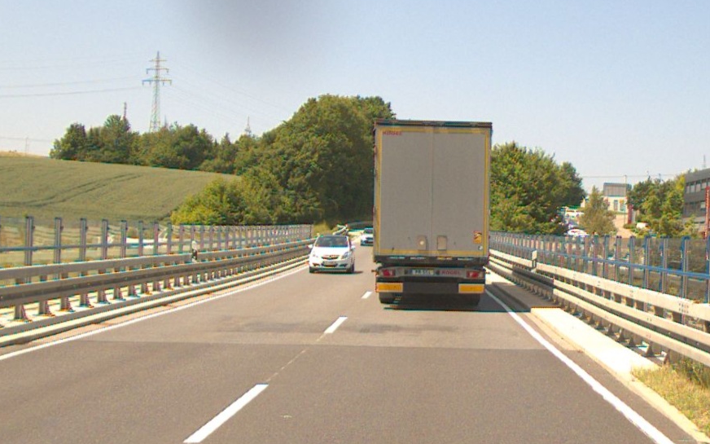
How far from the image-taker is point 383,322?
24906 mm

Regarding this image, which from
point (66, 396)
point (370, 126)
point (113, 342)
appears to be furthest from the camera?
point (370, 126)

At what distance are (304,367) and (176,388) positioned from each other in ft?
8.79

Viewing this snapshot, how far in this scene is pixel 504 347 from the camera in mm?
19569

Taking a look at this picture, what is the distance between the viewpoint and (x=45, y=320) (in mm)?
22330

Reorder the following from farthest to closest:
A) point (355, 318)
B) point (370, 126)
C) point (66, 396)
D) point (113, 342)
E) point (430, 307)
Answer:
point (430, 307), point (370, 126), point (355, 318), point (113, 342), point (66, 396)

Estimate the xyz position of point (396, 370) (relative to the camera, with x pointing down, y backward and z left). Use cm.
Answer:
(171, -1592, -51)

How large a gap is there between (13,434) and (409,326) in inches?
545

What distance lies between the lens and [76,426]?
438 inches

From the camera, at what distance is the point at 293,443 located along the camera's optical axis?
1014 centimetres

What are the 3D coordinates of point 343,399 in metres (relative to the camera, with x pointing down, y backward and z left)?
(1.67, -13.03, 0.11)

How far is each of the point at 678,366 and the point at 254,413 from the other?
550 cm

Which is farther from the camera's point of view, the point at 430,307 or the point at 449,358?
the point at 430,307

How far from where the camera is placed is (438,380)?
1474 centimetres

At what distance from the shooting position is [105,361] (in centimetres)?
1678

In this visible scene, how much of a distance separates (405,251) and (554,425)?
56.1 ft

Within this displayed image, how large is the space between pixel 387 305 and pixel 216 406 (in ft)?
60.5

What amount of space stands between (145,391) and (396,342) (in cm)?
693

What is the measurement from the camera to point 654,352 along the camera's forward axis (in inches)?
685

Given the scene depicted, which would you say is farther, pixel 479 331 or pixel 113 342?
pixel 479 331

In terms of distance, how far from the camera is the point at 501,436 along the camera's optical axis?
34.5 feet

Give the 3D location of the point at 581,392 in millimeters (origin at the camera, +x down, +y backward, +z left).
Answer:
(1715, -13708, -2391)
